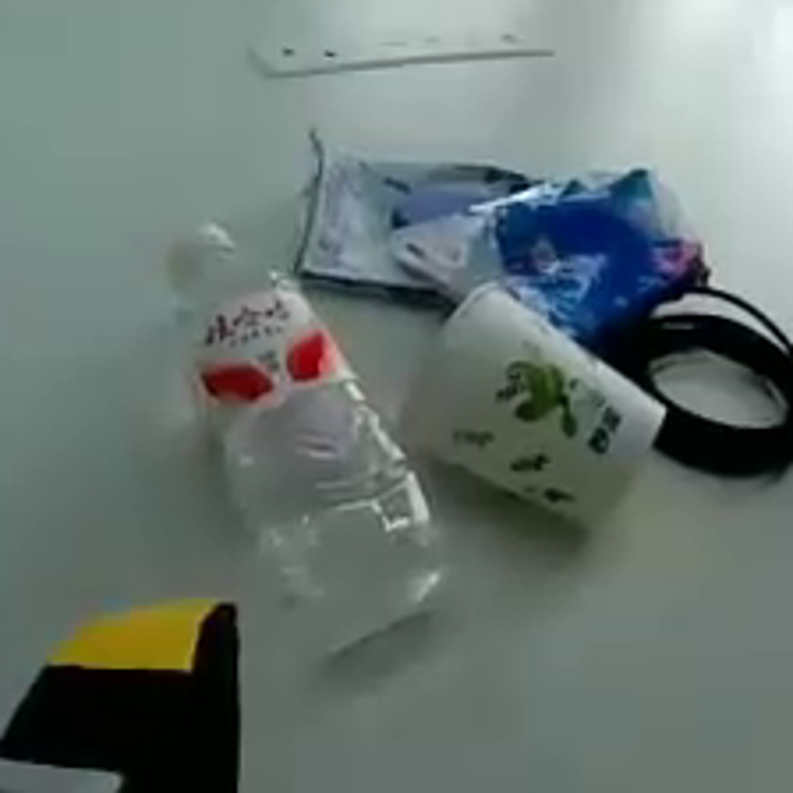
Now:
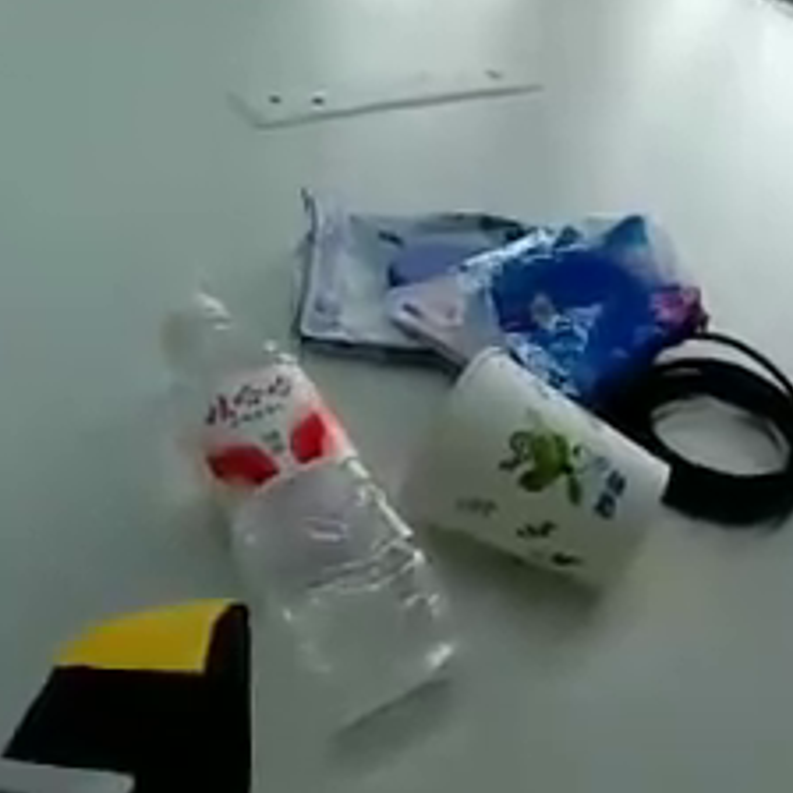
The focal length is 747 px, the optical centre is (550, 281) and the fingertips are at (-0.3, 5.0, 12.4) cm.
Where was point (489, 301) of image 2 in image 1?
[493, 242]
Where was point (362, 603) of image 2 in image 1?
[353, 523]
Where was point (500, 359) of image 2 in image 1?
[500, 295]
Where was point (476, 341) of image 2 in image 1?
[477, 279]
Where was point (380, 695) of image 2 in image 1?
[368, 624]
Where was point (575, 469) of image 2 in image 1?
[571, 401]
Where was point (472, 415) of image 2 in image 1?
[470, 347]
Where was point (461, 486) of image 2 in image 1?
[458, 417]
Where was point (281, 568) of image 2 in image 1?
[273, 490]
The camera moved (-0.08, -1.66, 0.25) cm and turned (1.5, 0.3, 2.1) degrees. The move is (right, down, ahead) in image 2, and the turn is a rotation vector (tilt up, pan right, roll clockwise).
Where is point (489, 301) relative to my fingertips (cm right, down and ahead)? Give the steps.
Match in image 1: (493, 242)
Lens distortion: small
Without the rotation = (493, 242) rotated by (-1.5, -0.3, -2.1) degrees = (488, 264)
Shift in y = 264 - 301 = -37 px
Pixels from centre = 264 - 281 = -17 px
Depth = (focal length * move down - pixels from centre * move ahead) / shift = (747 * (-1.66) - (-17) * 0.25) / (-37) = (-1240.02 - (-4.25)) / (-37) = -1235.77 / (-37) = 33.4 cm
Right of the camera = (x - centre x) * depth / focal length = (489 - 550) * 33.4 / 747 = -2.7 cm
Down from the camera = (y - centre y) * depth / focal length = (301 - 281) * 33.4 / 747 = 0.9 cm
Offset = (right, down, depth) - fingertips = (-2.7, 0.9, 33.4) - (-0.3, 5.0, 12.4) = (-2.4, -4.1, 21.0) cm
Between the fingers? no
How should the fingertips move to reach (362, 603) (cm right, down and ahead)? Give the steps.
Match in image 1: (353, 523)
Lens distortion: too large to triangulate
Estimated depth ~ 21.8 cm
Right of the camera ~ -6.0 cm
Down from the camera ~ 10.3 cm
Offset = (right, down, depth) - fingertips = (-6.0, 10.3, 21.8) - (-0.3, 5.0, 12.4) = (-5.7, 5.3, 9.4) cm
Between the fingers? no
